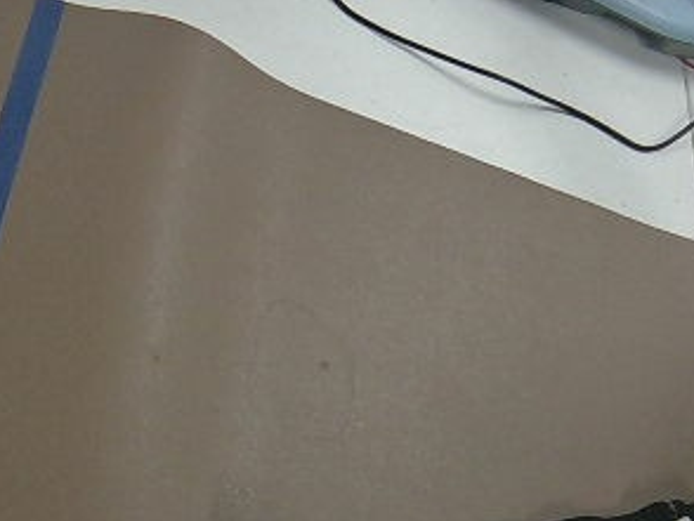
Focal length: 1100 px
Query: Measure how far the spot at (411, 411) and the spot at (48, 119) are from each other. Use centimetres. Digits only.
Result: 16.1
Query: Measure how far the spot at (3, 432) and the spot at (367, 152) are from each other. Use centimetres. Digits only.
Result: 18.6
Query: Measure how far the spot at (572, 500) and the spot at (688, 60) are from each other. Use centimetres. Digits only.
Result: 44.9
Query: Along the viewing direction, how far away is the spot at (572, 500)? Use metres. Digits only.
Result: 0.396
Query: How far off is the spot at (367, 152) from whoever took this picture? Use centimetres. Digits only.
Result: 43.4
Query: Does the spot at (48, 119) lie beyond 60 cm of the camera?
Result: No
